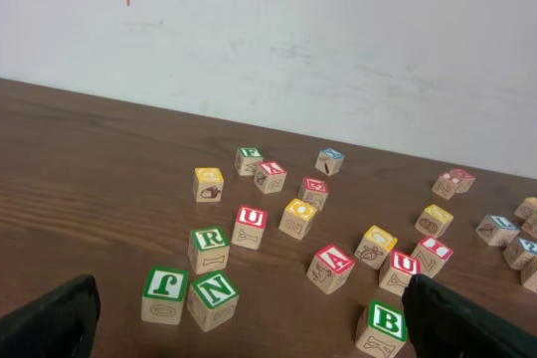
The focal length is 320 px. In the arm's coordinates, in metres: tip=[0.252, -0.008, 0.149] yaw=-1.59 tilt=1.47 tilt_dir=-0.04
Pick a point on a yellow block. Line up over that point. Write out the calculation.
Yellow block: at (376, 234)
Spot straight below the gripper: below the picture
Gap right in the picture ≈ 0.170 m
Gap up in the picture ≈ 0.205 m
Picture right, in the arm's axes = (cos(yaw), sin(yaw)) = (cos(-1.59), sin(-1.59)) = (-0.019, -1.000)
Picture up, in the arm's axes = (-sin(yaw), cos(yaw)) = (1.000, -0.019)
Move = gap right × picture right + gap up × picture up = 0.170 × (-0.019, -1.000) + 0.205 × (1.000, -0.019) = (0.202, -0.174) m
New position = tip + move = (0.252, -0.008) + (0.202, -0.174) = (0.454, -0.182) m
Length of the move = √(0.202² + (-0.174)²) = 0.267 m
Lined up already (within 0.02 m)? 0.267 ≥ 0.02, so no
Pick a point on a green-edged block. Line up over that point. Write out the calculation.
Green-edged block: at (165, 286)
Spot straight below the gripper: below the picture
Gap right in the picture ≈ -0.037 m
Gap up in the picture ≈ 0.102 m
Picture right, in the arm's axes = (cos(yaw), sin(yaw)) = (cos(-1.59), sin(-1.59)) = (-0.019, -1.000)
Picture up, in the arm's axes = (-sin(yaw), cos(yaw)) = (1.000, -0.019)
Move = gap right × picture right + gap up × picture up = -0.037 × (-0.019, -1.000) + 0.102 × (1.000, -0.019) = (0.103, 0.035) m
New position = tip + move = (0.252, -0.008) + (0.103, 0.035) = (0.355, 0.027) m
Length of the move = √(0.103² + 0.035²) = 0.109 m
Lined up already (within 0.02 m)? 0.109 ≥ 0.02, so no
